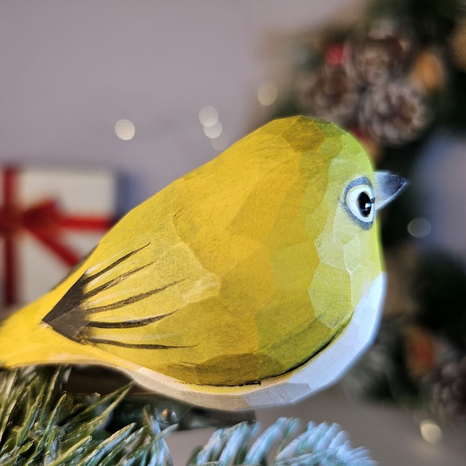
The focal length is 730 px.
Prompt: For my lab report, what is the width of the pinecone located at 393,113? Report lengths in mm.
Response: 50 mm.

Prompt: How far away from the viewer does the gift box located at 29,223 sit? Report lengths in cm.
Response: 61.2 cm.

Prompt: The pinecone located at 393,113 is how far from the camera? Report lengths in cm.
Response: 51.7 cm.

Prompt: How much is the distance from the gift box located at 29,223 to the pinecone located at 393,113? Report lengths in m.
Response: 0.305 m.

